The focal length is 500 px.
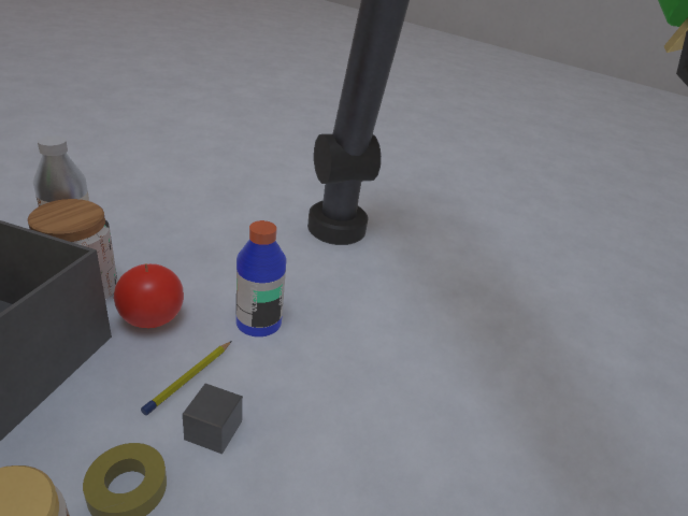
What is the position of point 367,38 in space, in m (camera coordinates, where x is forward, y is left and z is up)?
(0.616, -0.028, 0.269)

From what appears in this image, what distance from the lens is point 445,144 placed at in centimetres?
125.0

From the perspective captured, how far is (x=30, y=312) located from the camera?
1.467ft

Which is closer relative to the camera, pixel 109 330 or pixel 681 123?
pixel 109 330

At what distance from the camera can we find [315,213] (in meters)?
0.805

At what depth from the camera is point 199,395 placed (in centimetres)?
47.5

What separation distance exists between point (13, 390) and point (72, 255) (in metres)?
0.140

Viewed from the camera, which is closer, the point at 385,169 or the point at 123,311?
the point at 123,311

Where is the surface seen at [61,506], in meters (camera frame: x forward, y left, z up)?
(0.339, 0.190, -0.168)

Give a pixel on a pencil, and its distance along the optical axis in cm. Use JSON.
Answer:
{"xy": [183, 380], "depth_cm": 52.7}

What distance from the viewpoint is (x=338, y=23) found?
2.509 m

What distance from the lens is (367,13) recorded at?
1.969 feet

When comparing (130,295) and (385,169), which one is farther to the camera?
(385,169)

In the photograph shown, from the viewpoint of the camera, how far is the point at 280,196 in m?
0.912

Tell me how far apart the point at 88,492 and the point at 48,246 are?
253 millimetres

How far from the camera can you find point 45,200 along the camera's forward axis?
609 millimetres

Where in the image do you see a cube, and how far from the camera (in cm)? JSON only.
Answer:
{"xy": [212, 418], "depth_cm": 45.6}

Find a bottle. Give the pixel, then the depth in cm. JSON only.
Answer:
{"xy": [260, 282], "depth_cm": 56.1}

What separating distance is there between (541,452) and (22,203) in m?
0.804

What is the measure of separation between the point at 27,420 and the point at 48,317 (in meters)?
0.101
